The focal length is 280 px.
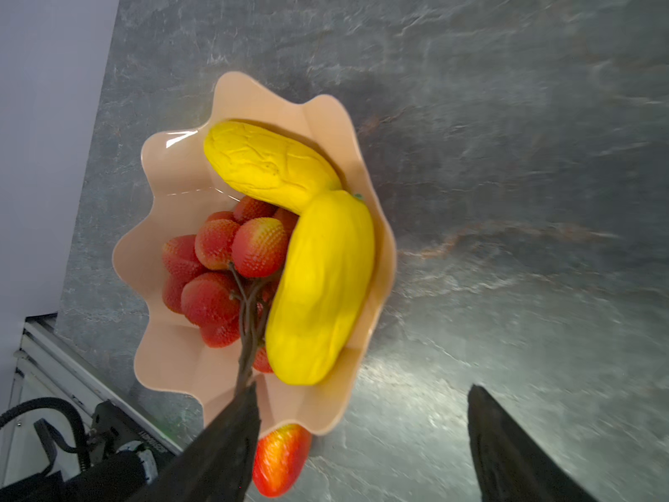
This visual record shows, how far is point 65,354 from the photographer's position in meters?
0.441

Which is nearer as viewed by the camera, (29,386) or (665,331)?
(665,331)

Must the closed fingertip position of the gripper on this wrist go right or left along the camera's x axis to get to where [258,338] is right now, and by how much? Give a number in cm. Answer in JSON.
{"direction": "left", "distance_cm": 5.5}

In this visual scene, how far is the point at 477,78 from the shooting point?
195 millimetres

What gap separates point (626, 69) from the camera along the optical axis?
155 mm

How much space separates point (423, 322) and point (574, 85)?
0.183 metres

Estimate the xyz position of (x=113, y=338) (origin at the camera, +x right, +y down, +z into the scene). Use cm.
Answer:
(-27.9, 10.3, 39.3)

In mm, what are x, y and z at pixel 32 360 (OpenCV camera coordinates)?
(-451, 153, 478)

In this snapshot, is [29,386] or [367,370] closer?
[367,370]

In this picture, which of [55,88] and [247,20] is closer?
[247,20]

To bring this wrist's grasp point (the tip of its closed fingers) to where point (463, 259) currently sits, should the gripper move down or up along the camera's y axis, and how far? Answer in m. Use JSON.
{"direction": "up", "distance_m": 0.042}

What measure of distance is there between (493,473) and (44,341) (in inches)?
24.20

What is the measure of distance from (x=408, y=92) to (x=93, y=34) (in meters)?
0.516

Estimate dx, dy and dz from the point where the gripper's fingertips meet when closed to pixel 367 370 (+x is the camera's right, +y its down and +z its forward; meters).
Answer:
(0.019, 0.043, 0.136)

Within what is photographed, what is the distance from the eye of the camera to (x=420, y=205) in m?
0.213

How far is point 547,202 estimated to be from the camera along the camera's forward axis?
0.571 ft

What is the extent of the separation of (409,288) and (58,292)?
589mm

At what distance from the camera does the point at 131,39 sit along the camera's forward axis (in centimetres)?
39.4

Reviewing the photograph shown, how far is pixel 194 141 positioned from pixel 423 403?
27.7cm

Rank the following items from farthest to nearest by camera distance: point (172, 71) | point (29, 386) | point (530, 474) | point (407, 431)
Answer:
point (29, 386), point (172, 71), point (407, 431), point (530, 474)

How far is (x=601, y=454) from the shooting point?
0.525ft

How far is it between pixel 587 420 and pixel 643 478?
0.037m

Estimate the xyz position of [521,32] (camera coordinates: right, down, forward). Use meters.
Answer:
(0.132, -0.145, 0.182)

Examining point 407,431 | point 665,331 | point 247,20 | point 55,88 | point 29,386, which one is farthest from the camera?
point 29,386

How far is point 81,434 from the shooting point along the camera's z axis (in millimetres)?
371

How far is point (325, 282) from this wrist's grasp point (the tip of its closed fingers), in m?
0.059

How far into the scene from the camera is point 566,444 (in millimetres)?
168
